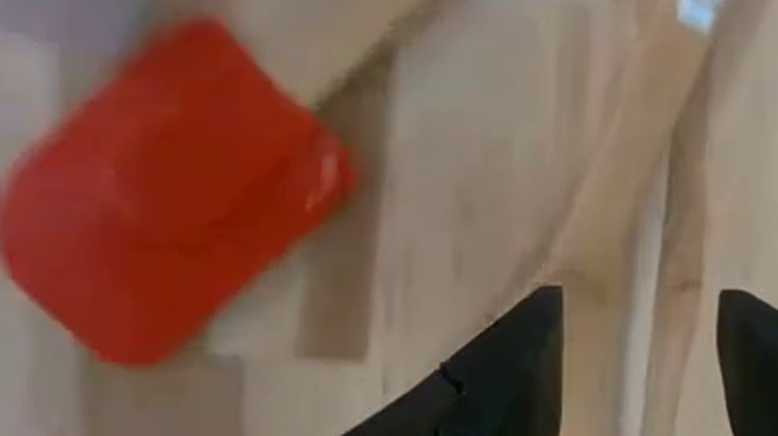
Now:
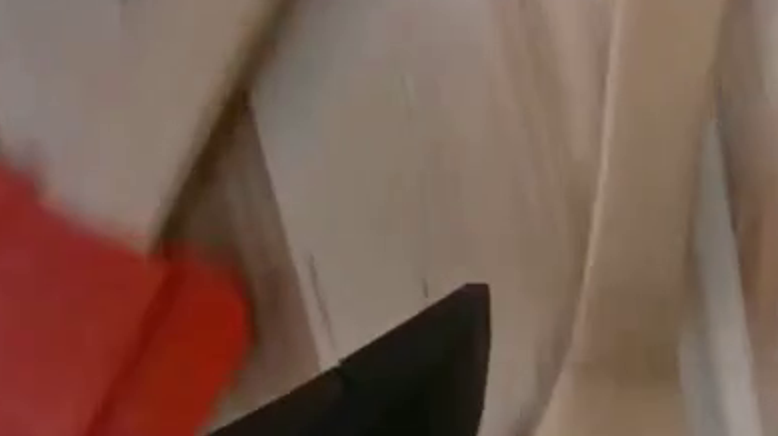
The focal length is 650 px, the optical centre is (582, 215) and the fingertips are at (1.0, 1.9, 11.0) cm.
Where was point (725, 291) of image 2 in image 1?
[650, 253]
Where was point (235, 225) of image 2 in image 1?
[360, 121]
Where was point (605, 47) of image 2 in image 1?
[616, 87]
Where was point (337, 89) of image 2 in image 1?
[447, 66]
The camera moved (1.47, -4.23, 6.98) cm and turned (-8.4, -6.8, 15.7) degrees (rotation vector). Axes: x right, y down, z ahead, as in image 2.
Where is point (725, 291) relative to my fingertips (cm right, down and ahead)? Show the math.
In image 1: (650, 253)
Lens distortion: small
Corrected for the turn = (650, 253) rotated by (8.4, 6.8, -15.7) degrees = (724, 127)
Disparity in y = 127 − 291 = -164 px
Pixels from centre = 127 − 215 = -88 px
Depth = (focal length × move down − pixels from centre × move ahead) / disparity = (650 × (-4.23) − (-88) × 6.98) / (-164) = (-2749.5 − (-614.24)) / (-164) = -2135.26 / (-164) = 13.0 cm
Right of the camera = (x − centre x) × depth / focal length = (725 − 582) × 13.0 / 650 = 2.9 cm
Down from the camera = (y − centre y) × depth / focal length = (291 − 215) × 13.0 / 650 = 1.5 cm
Offset = (right, down, depth) − fingertips = (2.9, 1.5, 13.0) − (1.0, 1.9, 11.0) = (1.9, -0.4, 2.0) cm
Would closing now pinch that exact spot? no
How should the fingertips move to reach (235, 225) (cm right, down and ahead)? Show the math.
In image 1: (360, 121)
Lens distortion: small
Corrected for the turn = (360, 121) rotated by (8.4, 6.8, -15.7) degrees = (408, 81)
Disparity in x = 408 − 235 = 173 px
Pixels from centre = 408 − 582 = -174 px
Depth = (focal length × move right − pixels from centre × move ahead) / disparity = (650 × 1.47 − (-174) × 6.98) / 173 = (955.5 − (-1214.52)) / 173 = 2170.02 / 173 = 12.5 cm
Right of the camera = (x − centre x) × depth / focal length = (235 − 582) × 12.5 / 650 = -6.7 cm
Down from the camera = (y − centre y) × depth / focal length = (225 − 215) × 12.5 / 650 = 0.2 cm
Offset = (right, down, depth) − fingertips = (-6.7, 0.2, 12.5) − (1.0, 1.9, 11.0) = (-7.7, -1.7, 1.5) cm
Would closing now pinch that exact spot? no
